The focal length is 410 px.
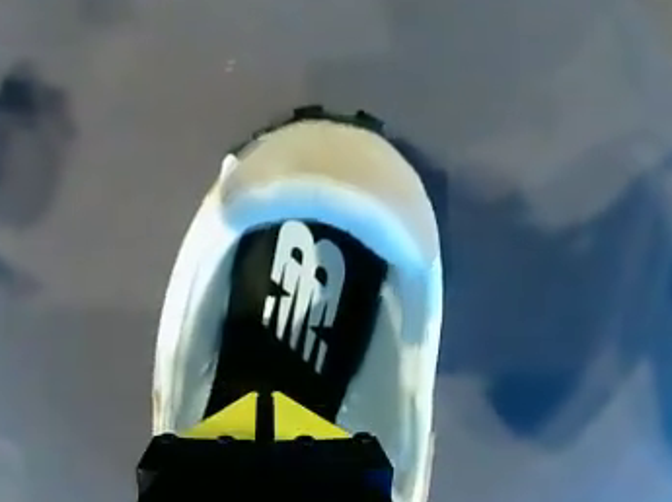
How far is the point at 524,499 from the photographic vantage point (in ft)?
0.755

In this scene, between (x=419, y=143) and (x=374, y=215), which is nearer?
(x=374, y=215)

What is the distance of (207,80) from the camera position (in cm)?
18.5

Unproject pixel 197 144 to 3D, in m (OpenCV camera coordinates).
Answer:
(-0.067, -0.053, 0.189)

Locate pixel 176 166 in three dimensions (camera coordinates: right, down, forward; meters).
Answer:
(-0.078, -0.042, 0.189)

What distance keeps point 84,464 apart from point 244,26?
0.946 ft

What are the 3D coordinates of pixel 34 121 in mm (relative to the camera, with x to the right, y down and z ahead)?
(-170, -76, 180)

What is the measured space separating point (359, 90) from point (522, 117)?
0.294ft

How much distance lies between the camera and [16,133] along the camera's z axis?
0.180 metres

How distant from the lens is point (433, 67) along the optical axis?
19.0cm

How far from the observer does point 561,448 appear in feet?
0.740

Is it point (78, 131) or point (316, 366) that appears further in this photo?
point (78, 131)

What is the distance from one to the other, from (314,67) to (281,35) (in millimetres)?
24

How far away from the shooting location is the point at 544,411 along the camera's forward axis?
22.0 centimetres

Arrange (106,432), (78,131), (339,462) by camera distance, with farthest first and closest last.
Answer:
(106,432) > (78,131) > (339,462)

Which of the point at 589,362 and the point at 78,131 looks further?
the point at 589,362

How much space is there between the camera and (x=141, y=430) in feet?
0.681

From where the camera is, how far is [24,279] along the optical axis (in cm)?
19.2

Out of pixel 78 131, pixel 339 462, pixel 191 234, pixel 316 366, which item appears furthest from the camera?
pixel 78 131

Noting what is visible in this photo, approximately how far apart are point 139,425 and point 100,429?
0.030 metres

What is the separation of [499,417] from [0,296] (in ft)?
1.036

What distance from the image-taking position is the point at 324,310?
15.7 cm

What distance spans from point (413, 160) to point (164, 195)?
0.410 ft
